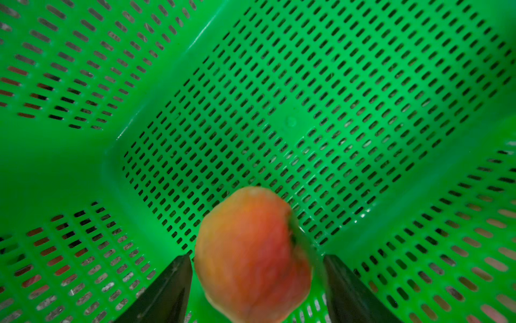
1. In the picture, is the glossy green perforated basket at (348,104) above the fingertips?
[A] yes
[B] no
A
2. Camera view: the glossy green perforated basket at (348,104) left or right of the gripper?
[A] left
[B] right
B
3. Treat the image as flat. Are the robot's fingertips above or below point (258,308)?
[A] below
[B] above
B
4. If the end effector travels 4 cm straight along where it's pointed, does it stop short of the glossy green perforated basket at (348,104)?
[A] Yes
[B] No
A
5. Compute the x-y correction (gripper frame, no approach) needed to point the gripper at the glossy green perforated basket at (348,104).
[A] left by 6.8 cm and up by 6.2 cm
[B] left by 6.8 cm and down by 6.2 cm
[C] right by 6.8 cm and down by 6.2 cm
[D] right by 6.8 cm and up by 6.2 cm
D
